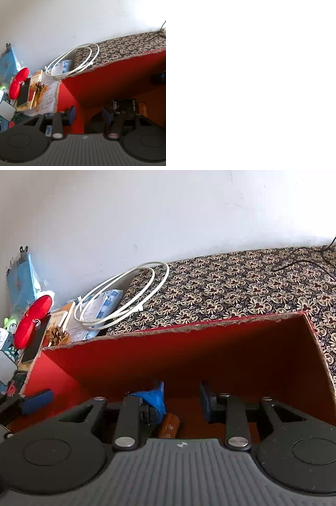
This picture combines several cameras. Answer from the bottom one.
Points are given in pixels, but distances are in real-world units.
straight-line distance the spot at pixel x=94, y=409 to the spot at pixel x=43, y=252 = 70.2 cm.
the spot at pixel x=302, y=290 behind the red cardboard box at x=323, y=366 (depth) = 20.0 cm.
distance camera to the spot at pixel x=224, y=241 = 44.0 cm.
the spot at pixel x=39, y=276 observed depth = 57.8 cm.
lens-to-spot at pixel x=94, y=409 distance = 7.7 cm.
real distance the red cardboard box at x=323, y=366 to the spot at pixel x=39, y=276 = 79.9 cm.
